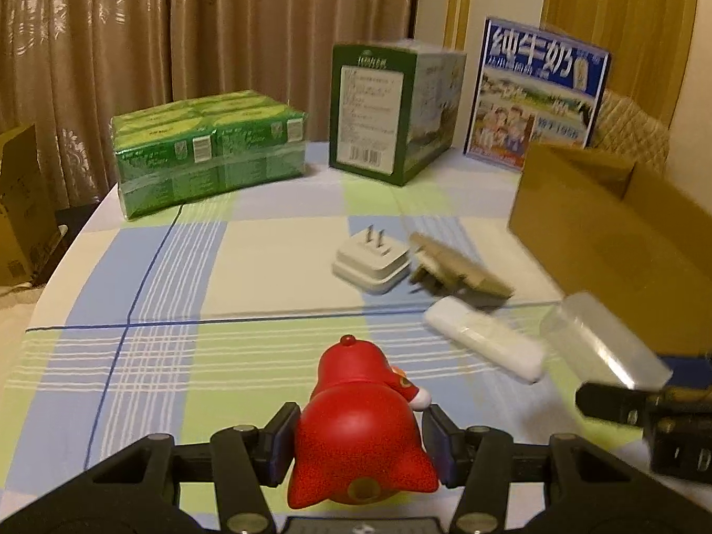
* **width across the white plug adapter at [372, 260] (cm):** 6.8
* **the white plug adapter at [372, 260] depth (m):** 0.360
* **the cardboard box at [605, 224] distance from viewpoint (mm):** 313
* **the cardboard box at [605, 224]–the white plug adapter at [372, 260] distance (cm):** 22.7
